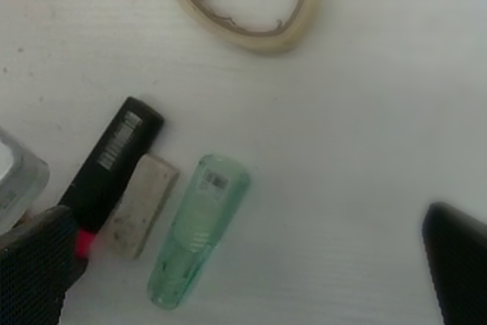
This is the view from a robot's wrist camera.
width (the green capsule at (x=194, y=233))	26 mm
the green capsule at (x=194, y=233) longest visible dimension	86 mm
